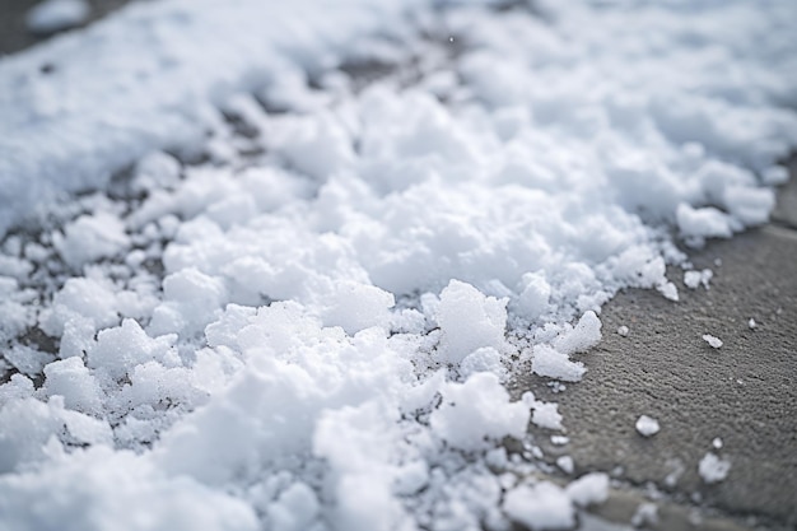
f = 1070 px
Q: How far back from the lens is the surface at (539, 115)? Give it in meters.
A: Around 0.665 meters
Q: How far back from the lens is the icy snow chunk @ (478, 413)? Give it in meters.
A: Around 0.464 meters
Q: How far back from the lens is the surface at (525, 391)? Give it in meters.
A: Around 0.492 meters
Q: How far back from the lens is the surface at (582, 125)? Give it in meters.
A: Around 0.653 meters
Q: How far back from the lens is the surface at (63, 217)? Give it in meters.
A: Around 0.591 meters
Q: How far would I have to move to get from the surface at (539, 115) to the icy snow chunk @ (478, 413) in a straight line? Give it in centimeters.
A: Around 26.1 centimeters
